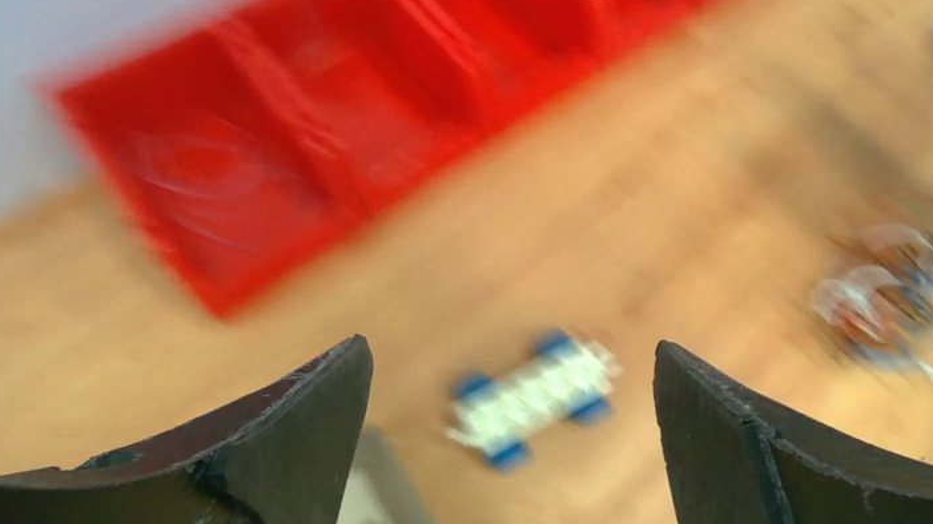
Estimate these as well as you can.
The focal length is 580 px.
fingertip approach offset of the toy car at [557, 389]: 4.2 inches
